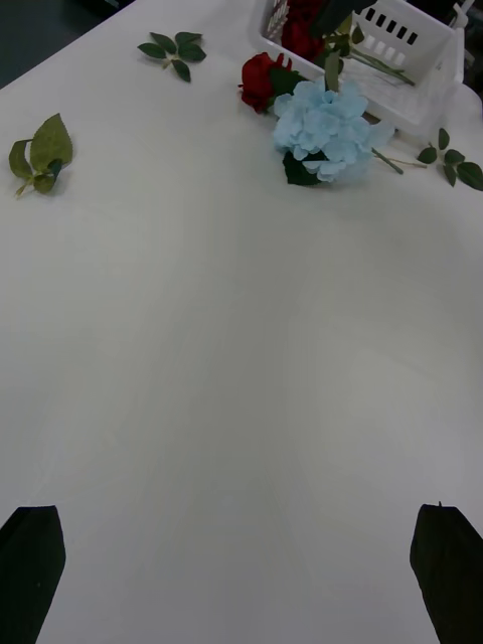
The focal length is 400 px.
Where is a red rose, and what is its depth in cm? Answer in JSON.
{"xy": [257, 86], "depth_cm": 59.9}
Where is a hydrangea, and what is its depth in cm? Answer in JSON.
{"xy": [312, 119], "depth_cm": 53.8}
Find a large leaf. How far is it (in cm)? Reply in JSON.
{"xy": [52, 139], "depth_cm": 44.6}
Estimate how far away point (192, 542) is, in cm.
31.0
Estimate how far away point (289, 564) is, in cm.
32.5
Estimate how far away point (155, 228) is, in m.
0.450
